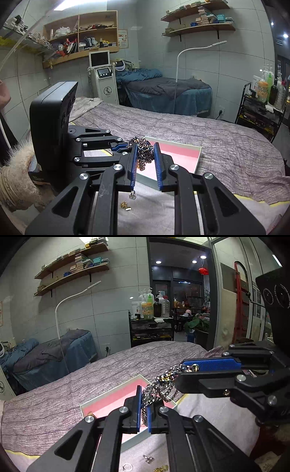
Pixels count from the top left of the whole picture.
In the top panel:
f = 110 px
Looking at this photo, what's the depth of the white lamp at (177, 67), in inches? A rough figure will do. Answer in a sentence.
The distance between the lens and the white lamp at (177, 67) is 35 inches.
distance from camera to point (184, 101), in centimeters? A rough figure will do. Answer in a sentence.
Relative to the camera, point (184, 101) sits at a depth of 102 centimeters.
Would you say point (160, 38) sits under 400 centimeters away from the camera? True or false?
True
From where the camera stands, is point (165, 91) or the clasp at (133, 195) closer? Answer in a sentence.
Between point (165, 91) and the clasp at (133, 195), the one more in the foreground is the clasp at (133, 195).
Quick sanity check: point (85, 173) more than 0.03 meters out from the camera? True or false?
True
